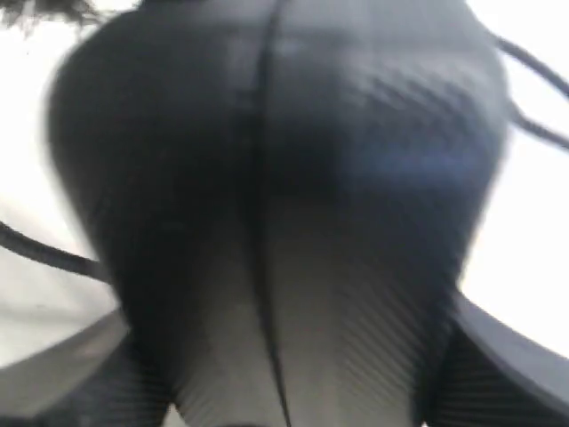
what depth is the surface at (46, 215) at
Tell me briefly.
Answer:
The estimated depth of the surface at (46, 215) from the camera is 21.4cm.
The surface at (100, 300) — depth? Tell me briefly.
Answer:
Relative to the camera, the surface at (100, 300) sits at a depth of 20.2cm.
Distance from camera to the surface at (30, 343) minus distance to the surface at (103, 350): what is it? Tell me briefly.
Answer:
The surface at (30, 343) is farther from the camera than the surface at (103, 350) by 10.1cm.
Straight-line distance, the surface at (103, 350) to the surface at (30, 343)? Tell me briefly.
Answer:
Going straight from the surface at (103, 350) to the surface at (30, 343) covers 12.7cm.
